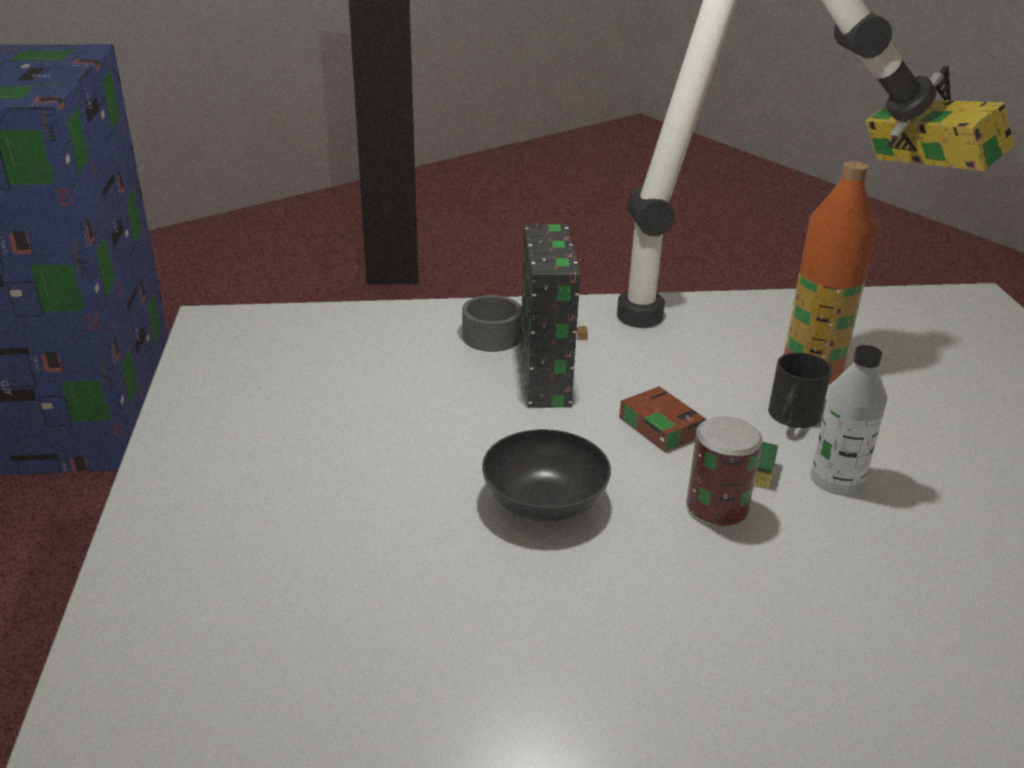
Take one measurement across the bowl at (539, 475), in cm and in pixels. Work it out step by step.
Actual span ≈ 15.0 cm
Opposite edges: (483, 475), (610, 475)
Apparent span = 610 − 483 = 127 px
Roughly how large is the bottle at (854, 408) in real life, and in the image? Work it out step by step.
Actual span ≈ 18.9 cm
Opposite edges: (833, 493), (870, 346)
Apparent span = √((870 − 833)² + (493 − 346)²) = 152 px
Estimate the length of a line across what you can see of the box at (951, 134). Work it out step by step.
Actual span ≈ 21.5 cm
Opposite edges: (868, 131), (1012, 137)
Apparent span = √((1012 − 868)² + (137 − 131)²) = 144 px
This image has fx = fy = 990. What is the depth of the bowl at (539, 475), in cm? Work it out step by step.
Distance = focal length × actual span / apparent span = 990 × 15.0 / 127 = 116.9 cm
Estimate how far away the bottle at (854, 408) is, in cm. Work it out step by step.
Distance = focal length × actual span / apparent span = 990 × 18.9 / 152 = 123.1 cm
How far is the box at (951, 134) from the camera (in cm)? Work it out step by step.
Distance = focal length × actual span / apparent span = 990 × 21.5 / 144 = 147.8 cm
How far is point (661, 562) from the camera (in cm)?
109.8
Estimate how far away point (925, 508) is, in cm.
118.8
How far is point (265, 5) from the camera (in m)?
3.341
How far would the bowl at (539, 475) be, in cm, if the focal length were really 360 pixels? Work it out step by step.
Distance = focal length × actual span / apparent span = 360 × 15.0 / 127 = 42.5 cm
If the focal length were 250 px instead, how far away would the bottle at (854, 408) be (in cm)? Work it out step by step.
Distance = focal length × actual span / apparent span = 250 × 18.9 / 152 = 31.1 cm
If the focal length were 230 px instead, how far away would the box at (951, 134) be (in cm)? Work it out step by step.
Distance = focal length × actual span / apparent span = 230 × 21.5 / 144 = 34.3 cm
